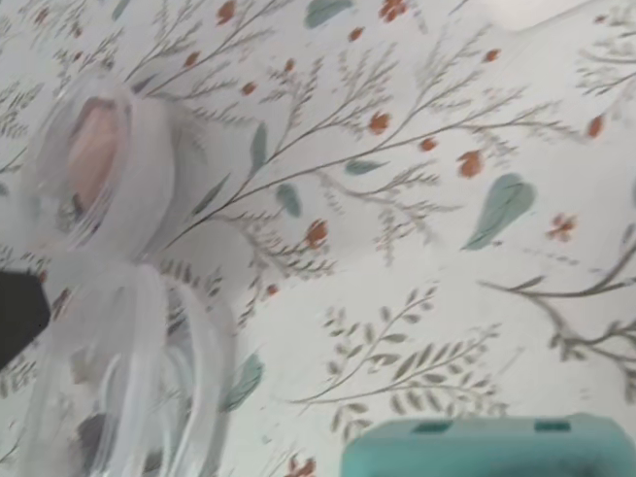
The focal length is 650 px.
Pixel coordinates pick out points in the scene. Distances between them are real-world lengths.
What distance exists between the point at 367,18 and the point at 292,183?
8.5cm

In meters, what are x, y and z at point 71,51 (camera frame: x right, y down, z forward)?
(-0.163, -0.124, 0.515)

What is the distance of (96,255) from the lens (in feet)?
1.173

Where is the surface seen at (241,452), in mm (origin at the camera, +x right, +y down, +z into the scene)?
(-27, 80, 285)

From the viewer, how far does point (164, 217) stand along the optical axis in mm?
377

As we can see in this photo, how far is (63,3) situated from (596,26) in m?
0.439

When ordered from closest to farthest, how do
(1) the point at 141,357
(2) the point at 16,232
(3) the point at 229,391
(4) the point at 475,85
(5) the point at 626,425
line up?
(5) the point at 626,425
(4) the point at 475,85
(3) the point at 229,391
(1) the point at 141,357
(2) the point at 16,232

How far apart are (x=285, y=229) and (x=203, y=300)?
0.174ft

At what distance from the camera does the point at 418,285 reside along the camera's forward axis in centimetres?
25.3

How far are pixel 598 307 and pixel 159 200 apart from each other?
0.772 ft

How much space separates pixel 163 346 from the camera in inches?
12.99

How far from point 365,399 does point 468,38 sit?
0.149 m

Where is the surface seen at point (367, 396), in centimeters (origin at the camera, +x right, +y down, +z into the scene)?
(2.1, 5.6, 25.3)

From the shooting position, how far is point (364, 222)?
11.14 inches

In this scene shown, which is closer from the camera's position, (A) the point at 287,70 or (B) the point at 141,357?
(B) the point at 141,357

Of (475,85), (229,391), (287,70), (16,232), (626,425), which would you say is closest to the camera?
(626,425)

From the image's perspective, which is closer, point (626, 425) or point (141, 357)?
point (626, 425)

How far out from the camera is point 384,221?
27.6 cm

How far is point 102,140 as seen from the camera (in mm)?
373

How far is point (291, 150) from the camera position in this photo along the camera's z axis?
12.98 inches

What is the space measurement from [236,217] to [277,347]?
74 mm

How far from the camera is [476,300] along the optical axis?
234 mm

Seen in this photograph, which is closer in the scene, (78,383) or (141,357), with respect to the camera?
(141,357)
